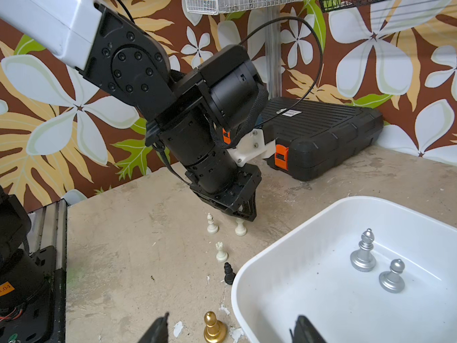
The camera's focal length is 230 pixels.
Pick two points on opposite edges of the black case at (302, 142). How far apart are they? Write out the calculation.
Actual size ≈ 27.0 cm
Edge pixels: (267, 163), (362, 107)
Apparent size = √((362 − 267)² + (163 − 107)²) = 110 px
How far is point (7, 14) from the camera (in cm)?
17.5
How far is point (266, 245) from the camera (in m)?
0.36
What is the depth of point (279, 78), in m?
0.79
